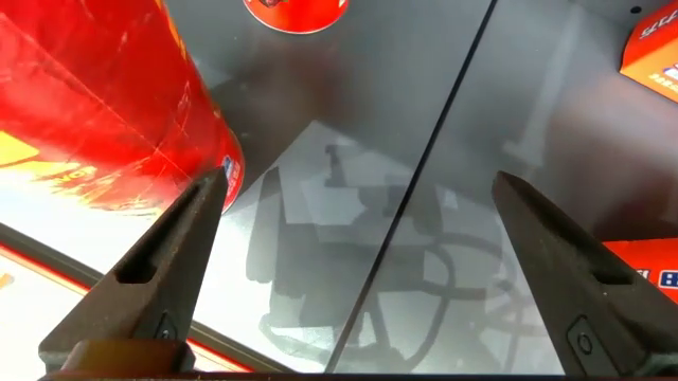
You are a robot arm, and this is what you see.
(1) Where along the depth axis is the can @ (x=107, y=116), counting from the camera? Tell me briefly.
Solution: About 7.7 cm from the camera.
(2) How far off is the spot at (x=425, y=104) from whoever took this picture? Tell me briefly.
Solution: 23.0 cm, roughly.
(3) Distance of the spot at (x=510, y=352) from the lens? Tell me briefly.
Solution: Roughly 19.6 cm from the viewpoint.
